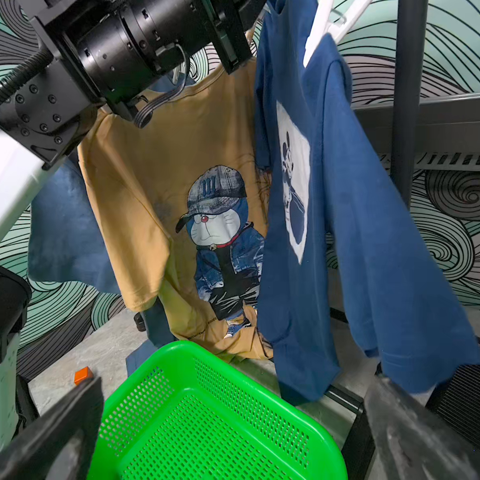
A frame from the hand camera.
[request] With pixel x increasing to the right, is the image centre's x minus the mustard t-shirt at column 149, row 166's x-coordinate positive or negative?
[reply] positive
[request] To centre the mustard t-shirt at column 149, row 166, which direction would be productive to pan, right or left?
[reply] left
